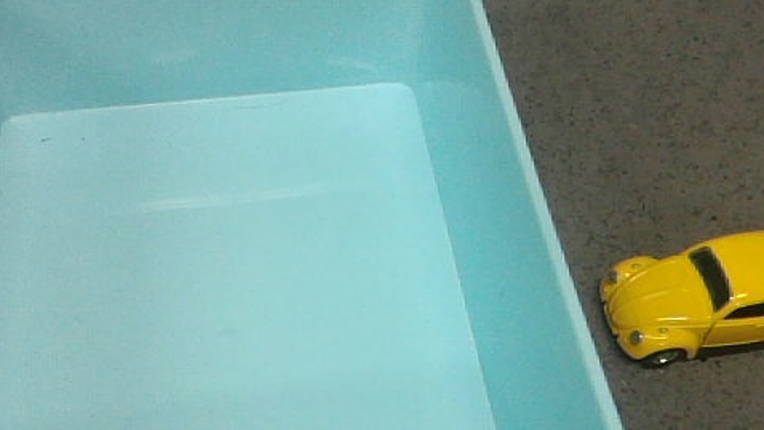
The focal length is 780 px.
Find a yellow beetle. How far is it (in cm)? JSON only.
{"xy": [758, 285], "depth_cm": 31.7}
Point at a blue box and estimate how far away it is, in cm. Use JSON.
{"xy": [218, 216], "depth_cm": 37.8}
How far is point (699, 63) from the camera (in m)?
0.44
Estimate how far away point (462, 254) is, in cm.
35.2
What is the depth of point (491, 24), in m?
0.45
